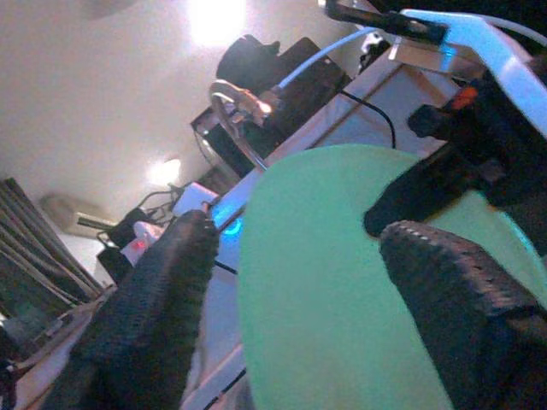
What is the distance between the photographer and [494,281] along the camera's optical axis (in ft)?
0.22

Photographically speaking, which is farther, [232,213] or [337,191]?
[232,213]

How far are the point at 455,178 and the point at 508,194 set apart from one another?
27 millimetres

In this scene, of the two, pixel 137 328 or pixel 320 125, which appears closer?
pixel 137 328

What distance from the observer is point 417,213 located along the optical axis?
20.3 centimetres

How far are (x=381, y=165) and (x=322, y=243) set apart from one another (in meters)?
0.06

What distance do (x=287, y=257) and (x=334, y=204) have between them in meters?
0.05

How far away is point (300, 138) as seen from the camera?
0.62 metres

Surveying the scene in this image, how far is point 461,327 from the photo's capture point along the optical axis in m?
0.07

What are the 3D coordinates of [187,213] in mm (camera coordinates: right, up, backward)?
(-26, -2, -104)

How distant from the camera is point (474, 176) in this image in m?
0.17

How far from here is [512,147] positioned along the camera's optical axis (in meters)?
0.15

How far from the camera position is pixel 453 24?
0.14 metres

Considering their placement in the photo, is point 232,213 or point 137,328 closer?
point 137,328

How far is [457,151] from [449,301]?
0.391ft

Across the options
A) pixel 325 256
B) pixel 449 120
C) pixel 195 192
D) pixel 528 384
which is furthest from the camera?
pixel 195 192

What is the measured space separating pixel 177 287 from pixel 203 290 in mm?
17

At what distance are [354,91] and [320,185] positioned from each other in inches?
17.80

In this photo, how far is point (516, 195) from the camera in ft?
0.52

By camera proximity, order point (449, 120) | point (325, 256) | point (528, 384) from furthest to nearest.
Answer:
1. point (325, 256)
2. point (449, 120)
3. point (528, 384)

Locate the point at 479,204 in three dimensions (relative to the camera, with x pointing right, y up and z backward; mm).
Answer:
(115, 2, -195)

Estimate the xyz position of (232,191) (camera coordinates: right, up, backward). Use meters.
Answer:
(-0.078, 0.028, -0.625)

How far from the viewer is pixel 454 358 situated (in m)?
0.07
